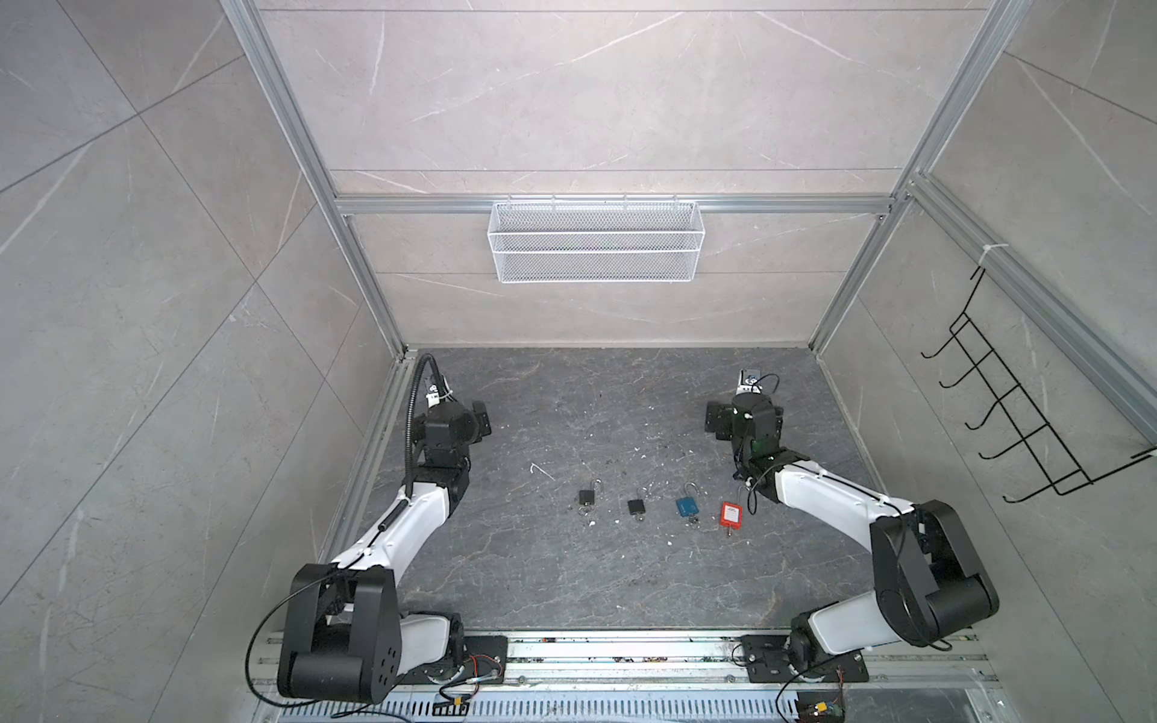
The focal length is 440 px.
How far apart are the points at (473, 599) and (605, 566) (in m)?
0.254
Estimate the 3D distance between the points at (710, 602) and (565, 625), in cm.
27.1
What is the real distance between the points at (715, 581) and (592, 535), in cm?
25.1
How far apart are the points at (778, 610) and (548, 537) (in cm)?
45.2
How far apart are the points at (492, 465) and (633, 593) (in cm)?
40.6
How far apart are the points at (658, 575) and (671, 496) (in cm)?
16.9
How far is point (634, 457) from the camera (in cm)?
101.2
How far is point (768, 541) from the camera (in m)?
0.886
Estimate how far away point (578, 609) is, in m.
0.806
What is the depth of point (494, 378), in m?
1.158
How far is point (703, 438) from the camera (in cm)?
104.5
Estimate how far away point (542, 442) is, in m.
1.033
